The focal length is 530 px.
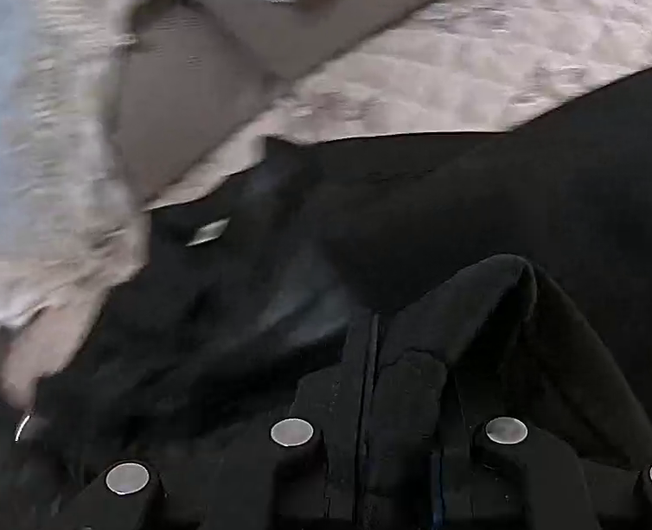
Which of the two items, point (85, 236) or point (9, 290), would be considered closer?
point (85, 236)

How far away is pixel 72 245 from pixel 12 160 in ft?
0.400

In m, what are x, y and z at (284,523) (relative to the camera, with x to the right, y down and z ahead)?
(-0.007, 0.039, 0.073)

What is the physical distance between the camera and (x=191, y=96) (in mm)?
458

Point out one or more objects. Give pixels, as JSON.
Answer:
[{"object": "black garment", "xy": [569, 202]}]

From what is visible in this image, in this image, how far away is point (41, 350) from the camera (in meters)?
0.658

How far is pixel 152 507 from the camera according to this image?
71 millimetres

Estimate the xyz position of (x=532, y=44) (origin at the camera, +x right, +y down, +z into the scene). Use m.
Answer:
(0.114, -0.122, 0.260)

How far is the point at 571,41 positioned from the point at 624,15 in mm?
34

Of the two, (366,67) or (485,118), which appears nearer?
(485,118)

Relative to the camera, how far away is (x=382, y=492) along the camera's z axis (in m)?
0.078

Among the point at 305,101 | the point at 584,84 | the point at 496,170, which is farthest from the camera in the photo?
the point at 305,101

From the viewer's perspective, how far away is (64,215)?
1.745 ft

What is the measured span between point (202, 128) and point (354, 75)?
0.602ft

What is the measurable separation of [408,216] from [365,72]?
193 mm

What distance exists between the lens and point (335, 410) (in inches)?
3.61

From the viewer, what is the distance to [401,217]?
205 millimetres

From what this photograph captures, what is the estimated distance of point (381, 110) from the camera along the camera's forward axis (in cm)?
33.0
